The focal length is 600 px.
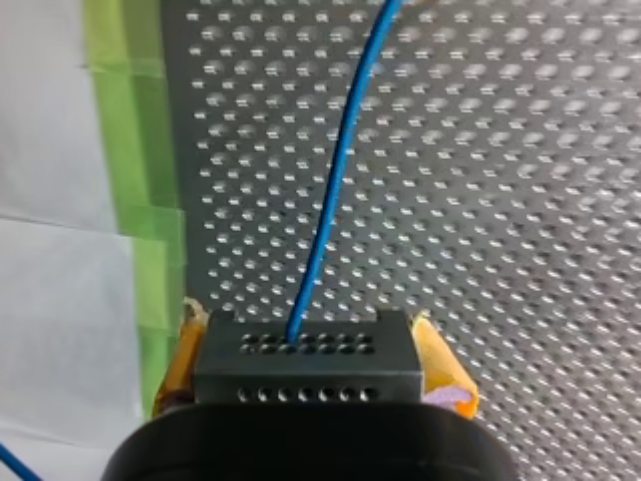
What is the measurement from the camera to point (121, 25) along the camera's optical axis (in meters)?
0.380

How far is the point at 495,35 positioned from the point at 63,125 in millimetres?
288

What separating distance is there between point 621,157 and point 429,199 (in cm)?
11.6

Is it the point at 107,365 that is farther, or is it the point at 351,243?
the point at 107,365

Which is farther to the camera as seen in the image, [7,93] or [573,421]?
[573,421]

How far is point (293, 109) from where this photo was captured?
0.388 m

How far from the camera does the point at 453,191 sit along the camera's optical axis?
0.397 m

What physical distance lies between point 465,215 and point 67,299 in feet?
1.061

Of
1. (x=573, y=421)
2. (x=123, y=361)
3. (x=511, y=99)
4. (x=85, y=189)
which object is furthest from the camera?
(x=123, y=361)

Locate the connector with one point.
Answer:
[307,363]

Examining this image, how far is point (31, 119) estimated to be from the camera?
41.9 cm

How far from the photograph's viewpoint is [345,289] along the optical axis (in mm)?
442

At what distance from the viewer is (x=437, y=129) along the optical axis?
381mm

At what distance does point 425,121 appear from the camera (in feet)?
1.246

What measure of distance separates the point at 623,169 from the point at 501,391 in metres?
0.186

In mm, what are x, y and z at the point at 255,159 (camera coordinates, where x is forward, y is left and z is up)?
(408, 44, 55)

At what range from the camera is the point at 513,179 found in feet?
1.273

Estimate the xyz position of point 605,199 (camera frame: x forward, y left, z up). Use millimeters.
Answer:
(386, -178, 25)
